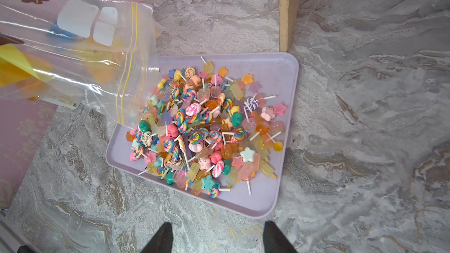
How far is the tray @ (x=255, y=199) from where the fingertips are? Answer in inches.
=> 7.0
to reach the ziploc bag @ (x=67, y=55) the gripper should move how much each direction in its frame
Answer in inches. Positive means right and down and forward.
=> -6.6, -3.2, 5.5
Say how far the tool tip is from the candies @ (x=204, y=129). Answer in inches.
=> 8.2
